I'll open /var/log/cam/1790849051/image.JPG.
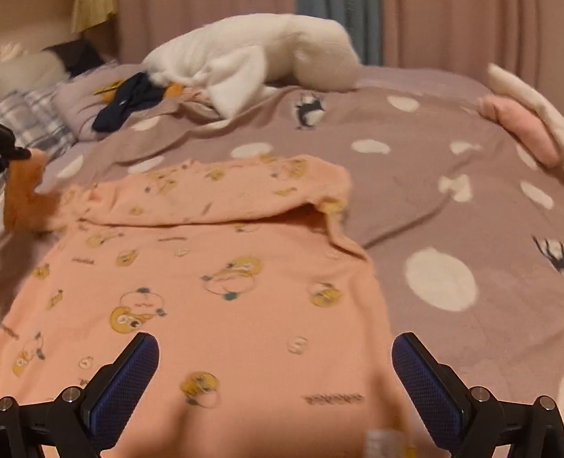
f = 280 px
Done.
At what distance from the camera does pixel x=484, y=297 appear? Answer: Roughly 17.6 cm.
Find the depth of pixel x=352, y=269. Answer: Roughly 20.5 cm.
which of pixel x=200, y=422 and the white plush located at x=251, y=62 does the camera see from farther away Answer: The white plush located at x=251, y=62.
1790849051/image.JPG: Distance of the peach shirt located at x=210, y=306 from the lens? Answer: Roughly 18.2 cm.
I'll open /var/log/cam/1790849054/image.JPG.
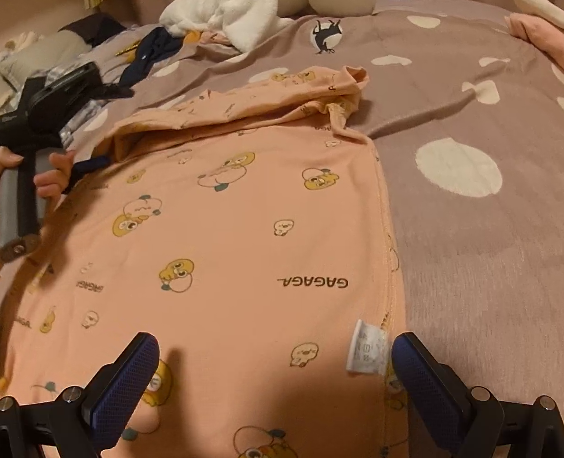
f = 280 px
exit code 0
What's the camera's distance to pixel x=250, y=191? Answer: Roughly 17.9 cm.
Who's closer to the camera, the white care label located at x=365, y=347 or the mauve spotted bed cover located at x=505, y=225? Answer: The white care label.
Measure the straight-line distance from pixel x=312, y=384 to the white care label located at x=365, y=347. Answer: Roughly 2.4 cm.
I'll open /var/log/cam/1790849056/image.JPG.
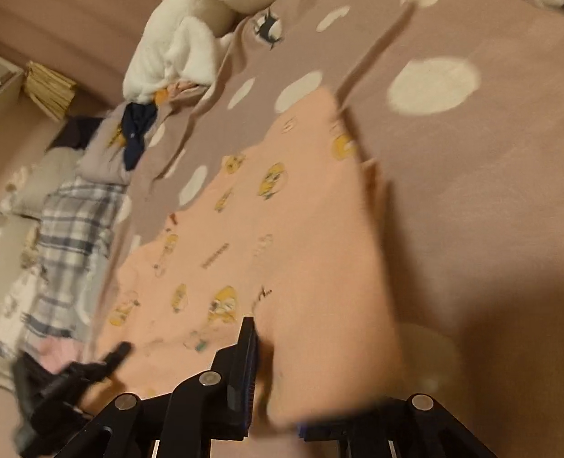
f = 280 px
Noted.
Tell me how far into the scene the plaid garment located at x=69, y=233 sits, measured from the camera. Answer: Roughly 68.2 cm.
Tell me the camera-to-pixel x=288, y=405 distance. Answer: Roughly 7.7 cm.
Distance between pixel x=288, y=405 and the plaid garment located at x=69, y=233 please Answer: Roughly 89.4 cm.
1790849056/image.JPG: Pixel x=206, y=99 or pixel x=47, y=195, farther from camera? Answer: Pixel x=47, y=195.
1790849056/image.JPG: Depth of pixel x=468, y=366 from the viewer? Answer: Roughly 7.3 cm.
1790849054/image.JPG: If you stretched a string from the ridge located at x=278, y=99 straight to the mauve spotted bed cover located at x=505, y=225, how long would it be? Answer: Roughly 19.3 cm.
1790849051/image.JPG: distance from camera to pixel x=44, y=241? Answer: Roughly 27.0 cm.
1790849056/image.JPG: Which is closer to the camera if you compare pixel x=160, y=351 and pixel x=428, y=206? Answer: Pixel x=428, y=206.
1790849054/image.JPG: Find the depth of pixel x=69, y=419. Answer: Roughly 4.4 cm.
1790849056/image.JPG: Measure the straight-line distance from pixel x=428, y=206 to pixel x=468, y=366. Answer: Roughly 7.1 cm.
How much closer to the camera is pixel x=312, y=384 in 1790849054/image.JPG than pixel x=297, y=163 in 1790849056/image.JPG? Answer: 7.4 cm.
